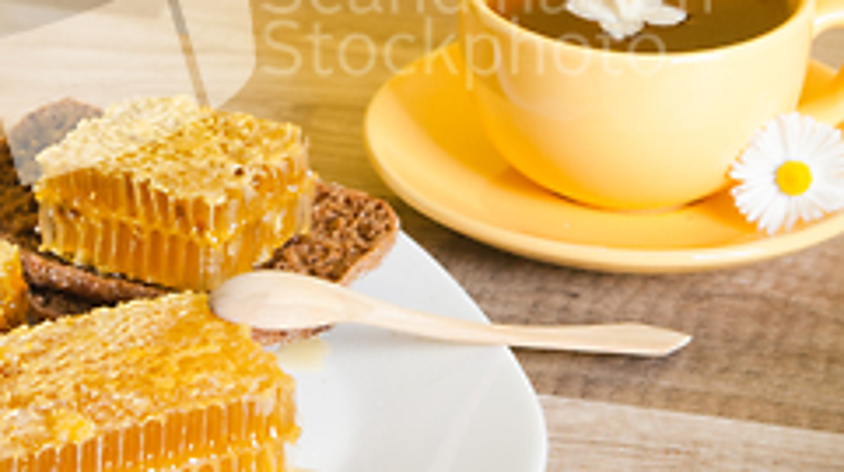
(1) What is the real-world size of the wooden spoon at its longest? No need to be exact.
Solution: 12 centimeters
